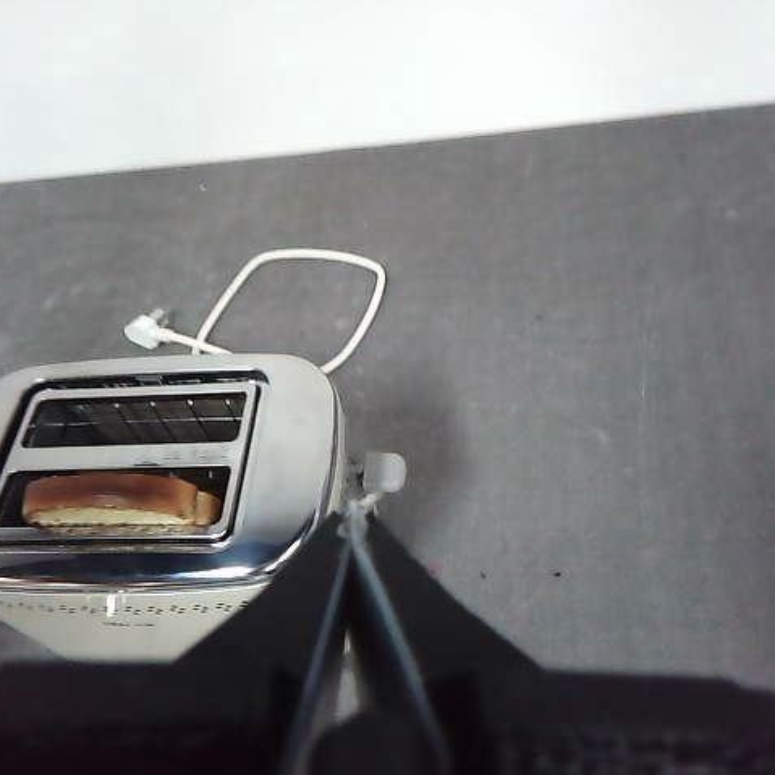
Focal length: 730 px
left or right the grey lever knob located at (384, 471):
Right.
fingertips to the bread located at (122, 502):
26.4 centimeters.
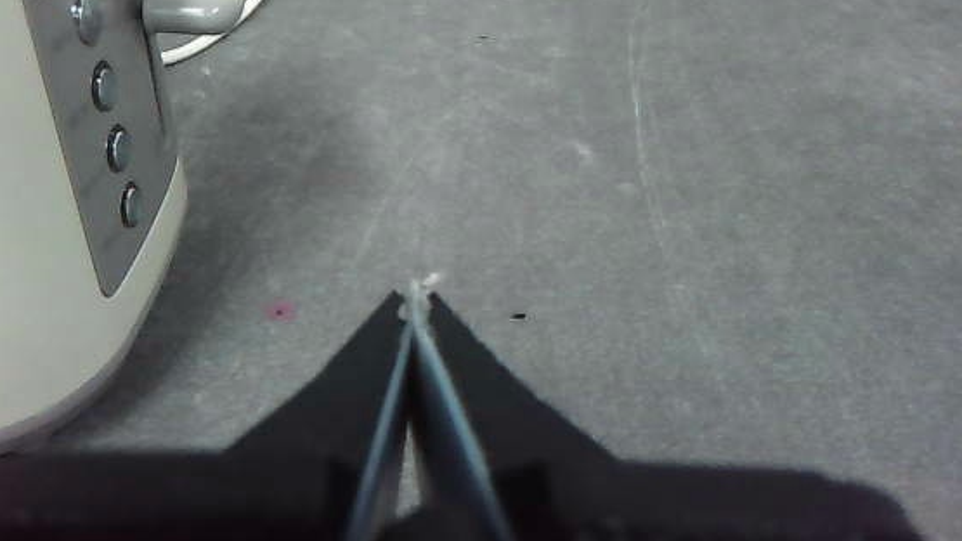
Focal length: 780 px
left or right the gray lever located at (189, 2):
Left.
